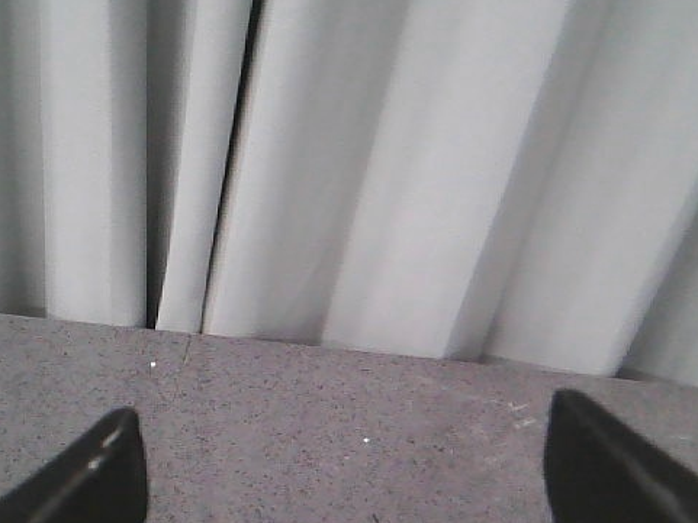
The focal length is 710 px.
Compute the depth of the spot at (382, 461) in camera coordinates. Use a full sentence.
From the viewpoint of this photo, the spot at (382, 461) is 22.7 in away.
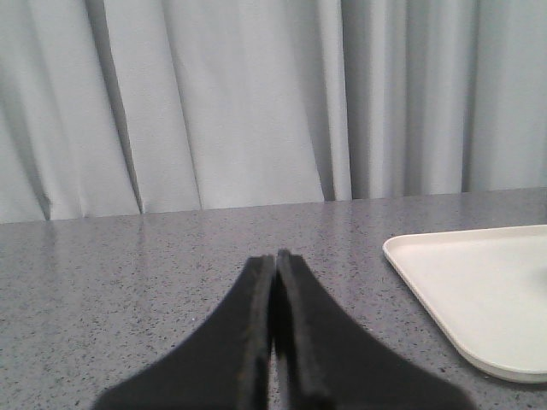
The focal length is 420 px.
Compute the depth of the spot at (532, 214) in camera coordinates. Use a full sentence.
From the viewpoint of this photo, the spot at (532, 214) is 20.8 in away.
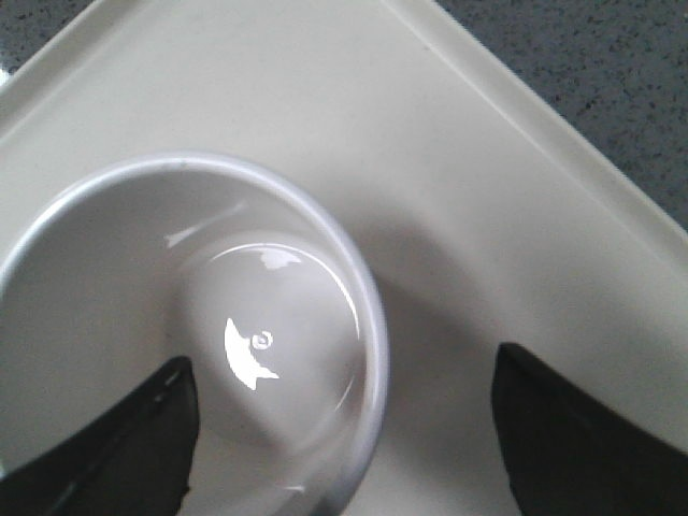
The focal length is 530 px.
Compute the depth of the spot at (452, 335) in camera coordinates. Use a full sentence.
From the viewpoint of this photo, the spot at (452, 335) is 7.7 in away.
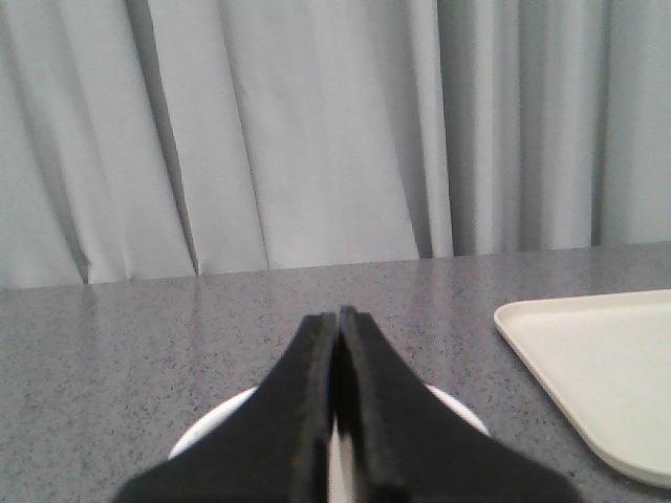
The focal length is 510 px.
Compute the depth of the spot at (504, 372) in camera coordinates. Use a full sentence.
From the viewpoint of this photo, the spot at (504, 372) is 14.1 in away.
